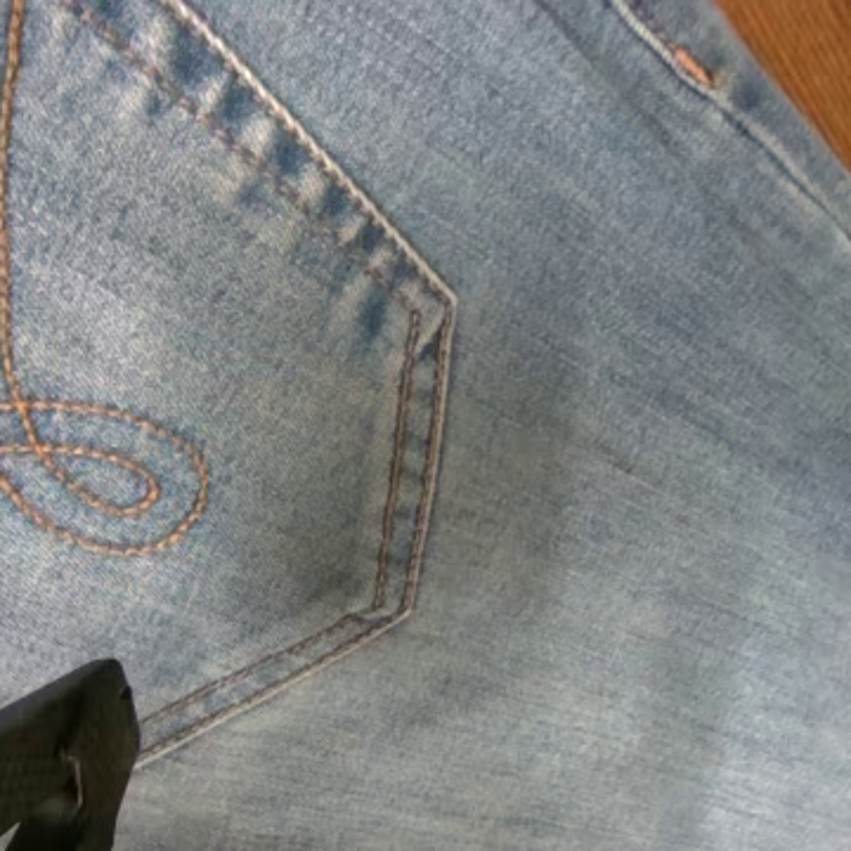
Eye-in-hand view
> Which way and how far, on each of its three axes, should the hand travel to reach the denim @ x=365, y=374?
2.8cm to the left, 1.6cm up and 6.8cm forward from the fingertips.
